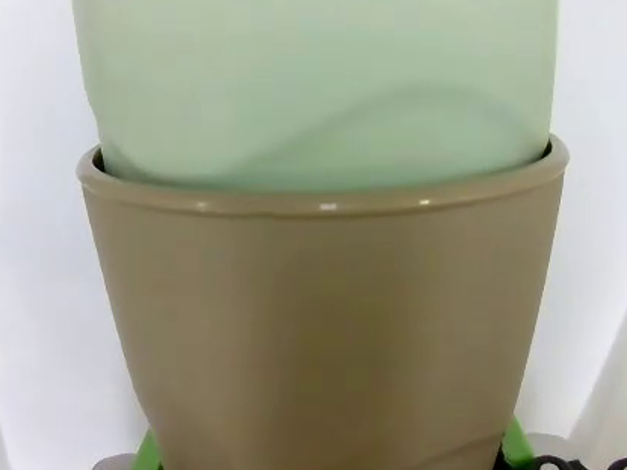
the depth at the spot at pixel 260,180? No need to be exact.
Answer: 6 centimeters.
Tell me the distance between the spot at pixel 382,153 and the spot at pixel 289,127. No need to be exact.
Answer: 1 centimeter.
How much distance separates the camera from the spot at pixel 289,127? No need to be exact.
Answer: 6 centimeters.
